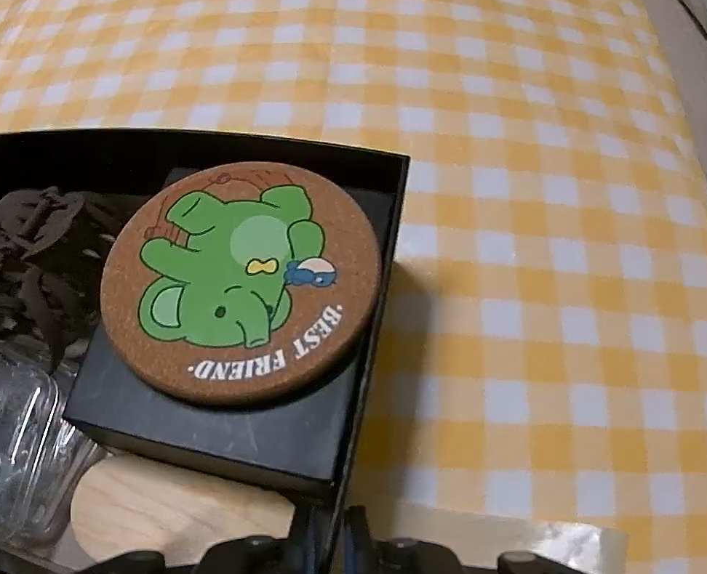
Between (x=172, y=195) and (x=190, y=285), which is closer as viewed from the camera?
(x=190, y=285)

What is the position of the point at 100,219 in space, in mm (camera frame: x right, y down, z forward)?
(-108, -32, 215)

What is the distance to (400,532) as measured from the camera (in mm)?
189

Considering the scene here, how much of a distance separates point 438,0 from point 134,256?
296 mm

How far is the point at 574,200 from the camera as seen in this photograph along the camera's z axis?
273 millimetres

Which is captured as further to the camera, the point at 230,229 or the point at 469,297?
the point at 469,297

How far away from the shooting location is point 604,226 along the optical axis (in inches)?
10.48

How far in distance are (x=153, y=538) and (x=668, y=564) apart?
0.21 meters

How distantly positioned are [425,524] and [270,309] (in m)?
0.10

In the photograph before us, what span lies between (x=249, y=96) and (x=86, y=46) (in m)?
0.15

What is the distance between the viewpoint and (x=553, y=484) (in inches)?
7.93

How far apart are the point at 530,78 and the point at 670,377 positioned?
0.20m

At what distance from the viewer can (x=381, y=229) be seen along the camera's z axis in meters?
0.20

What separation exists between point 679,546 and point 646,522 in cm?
2.2

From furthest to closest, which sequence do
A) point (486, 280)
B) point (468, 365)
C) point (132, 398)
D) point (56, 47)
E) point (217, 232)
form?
point (56, 47) → point (486, 280) → point (468, 365) → point (217, 232) → point (132, 398)

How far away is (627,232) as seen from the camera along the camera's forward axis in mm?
265

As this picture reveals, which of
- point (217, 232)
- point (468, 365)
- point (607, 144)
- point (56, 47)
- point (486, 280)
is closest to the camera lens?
point (217, 232)

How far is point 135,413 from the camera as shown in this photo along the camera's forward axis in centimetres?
16.2

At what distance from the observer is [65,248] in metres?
0.20

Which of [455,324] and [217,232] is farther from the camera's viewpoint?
[455,324]

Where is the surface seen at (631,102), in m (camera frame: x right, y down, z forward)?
(0.187, -0.133, 0.320)

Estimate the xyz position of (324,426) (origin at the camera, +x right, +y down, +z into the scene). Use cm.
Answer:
(-0.9, 4.2, 16.1)

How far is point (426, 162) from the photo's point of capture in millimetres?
280
